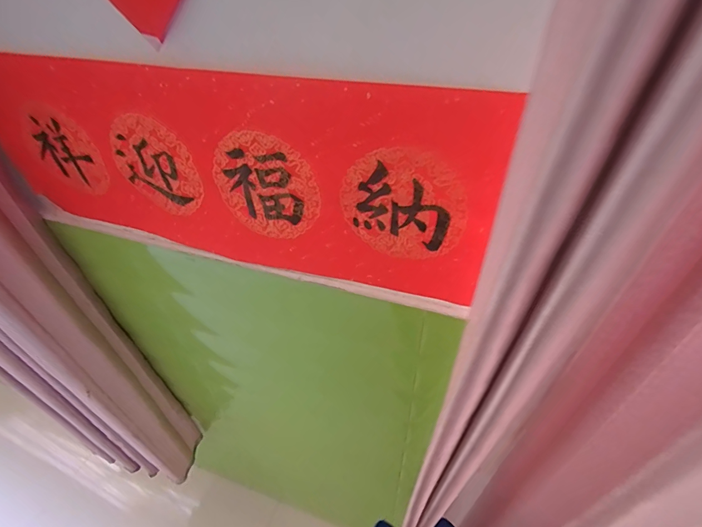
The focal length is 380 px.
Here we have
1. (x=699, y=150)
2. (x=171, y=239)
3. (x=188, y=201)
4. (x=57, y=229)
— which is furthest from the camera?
(x=57, y=229)

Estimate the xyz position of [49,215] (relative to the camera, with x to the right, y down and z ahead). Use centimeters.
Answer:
(-45.0, -7.1, 57.3)

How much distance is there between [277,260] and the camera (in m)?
0.473

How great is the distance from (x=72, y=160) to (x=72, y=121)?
5.7cm

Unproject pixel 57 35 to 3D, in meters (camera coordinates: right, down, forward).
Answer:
(-0.383, -0.295, 0.508)

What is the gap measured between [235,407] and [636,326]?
1564 mm

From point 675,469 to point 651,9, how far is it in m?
0.337

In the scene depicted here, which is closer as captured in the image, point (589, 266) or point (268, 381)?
point (589, 266)

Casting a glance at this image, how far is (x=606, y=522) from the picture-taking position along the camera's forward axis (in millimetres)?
372

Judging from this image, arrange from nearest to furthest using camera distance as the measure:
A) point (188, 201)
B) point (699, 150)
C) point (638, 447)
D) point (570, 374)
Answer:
point (699, 150)
point (638, 447)
point (570, 374)
point (188, 201)

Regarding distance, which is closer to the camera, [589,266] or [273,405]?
[589,266]

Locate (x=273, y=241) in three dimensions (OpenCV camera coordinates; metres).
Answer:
(-0.091, -0.025, 0.453)

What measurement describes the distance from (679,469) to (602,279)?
151 mm

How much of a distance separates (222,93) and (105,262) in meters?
0.439

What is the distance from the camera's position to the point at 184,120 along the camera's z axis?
1.270 feet

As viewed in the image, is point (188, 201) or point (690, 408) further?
point (188, 201)

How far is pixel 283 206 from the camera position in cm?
41.7

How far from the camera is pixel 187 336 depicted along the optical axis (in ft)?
2.561

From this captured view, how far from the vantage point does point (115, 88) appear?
15.00 inches

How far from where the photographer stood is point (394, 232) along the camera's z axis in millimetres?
395

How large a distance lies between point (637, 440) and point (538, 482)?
0.217 m

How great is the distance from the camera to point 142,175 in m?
0.455

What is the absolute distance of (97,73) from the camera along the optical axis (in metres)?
0.374
